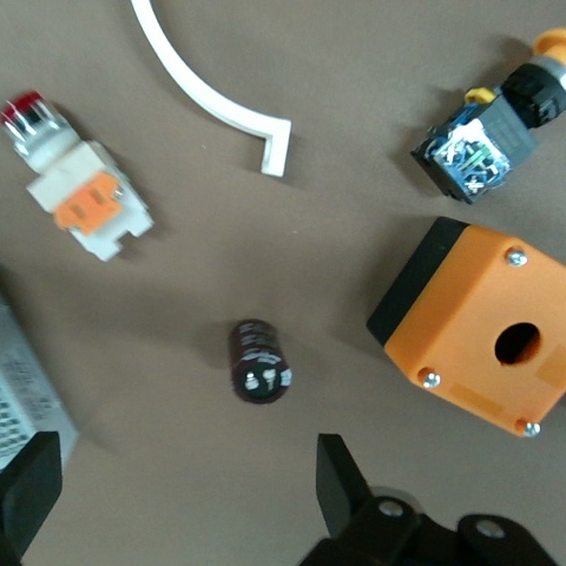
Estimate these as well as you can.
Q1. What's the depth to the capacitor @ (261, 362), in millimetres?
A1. Maybe 224 millimetres.

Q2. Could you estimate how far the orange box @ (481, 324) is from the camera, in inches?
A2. 7.9 inches from the camera.

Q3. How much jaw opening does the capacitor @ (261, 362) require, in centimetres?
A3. Best guess: 2.7 centimetres.

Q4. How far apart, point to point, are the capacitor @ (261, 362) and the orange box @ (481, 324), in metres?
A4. Straight line: 0.100 metres.

